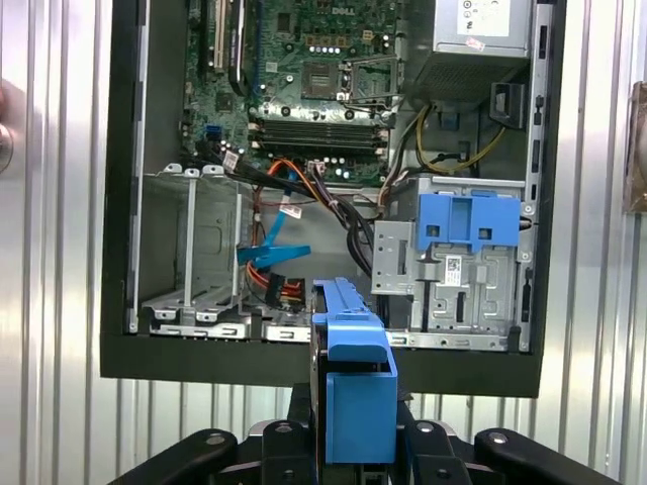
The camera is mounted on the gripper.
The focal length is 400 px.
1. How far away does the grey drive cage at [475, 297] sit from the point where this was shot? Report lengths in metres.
It's roughly 0.33 m from the lens.
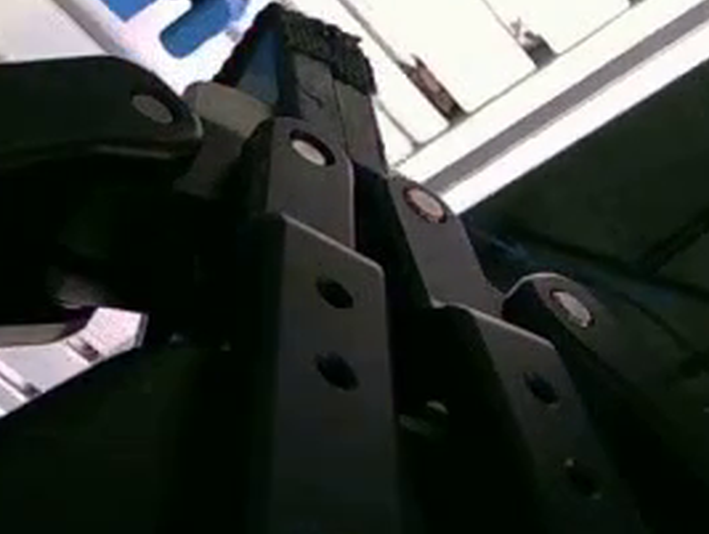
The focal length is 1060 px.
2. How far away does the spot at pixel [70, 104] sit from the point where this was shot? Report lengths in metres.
It's roughly 0.10 m from the lens.
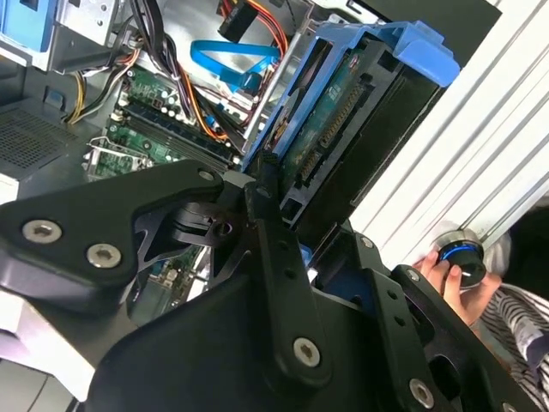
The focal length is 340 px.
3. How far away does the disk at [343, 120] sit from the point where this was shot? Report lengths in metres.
It's roughly 0.12 m from the lens.
